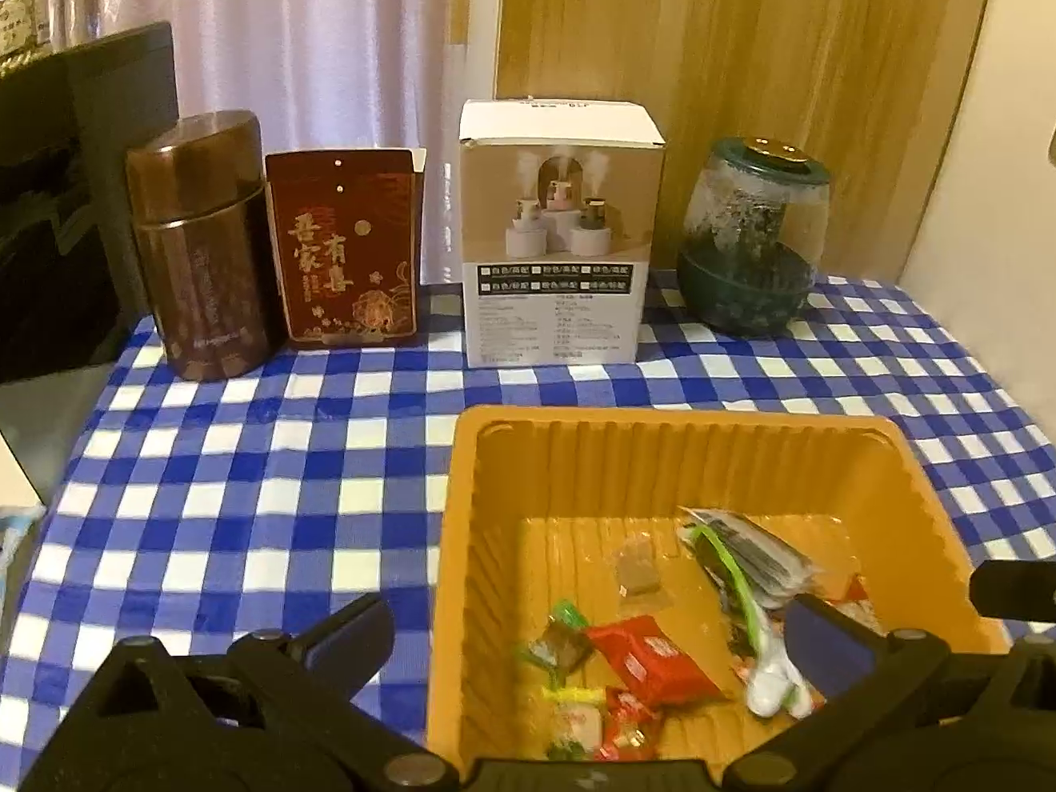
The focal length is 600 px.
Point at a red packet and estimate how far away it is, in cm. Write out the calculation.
Location: (655, 664)
Opposite edges: (626, 689), (674, 643)
Size in pixels = sqrt((674 - 626)^2 + (689 - 643)^2) = 66 px
True size ≈ 3.1 cm
Depth = focal length * true size / size in pixels = 600 * 3.1 / 66 = 28.2 cm
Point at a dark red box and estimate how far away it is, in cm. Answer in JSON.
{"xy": [347, 246], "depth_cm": 38.7}
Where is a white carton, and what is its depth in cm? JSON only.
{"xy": [559, 234], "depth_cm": 38.4}
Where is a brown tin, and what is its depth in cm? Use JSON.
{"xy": [199, 242], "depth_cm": 33.3}
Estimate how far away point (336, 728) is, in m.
0.066
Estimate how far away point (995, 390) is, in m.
0.522
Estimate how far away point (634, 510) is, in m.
0.359
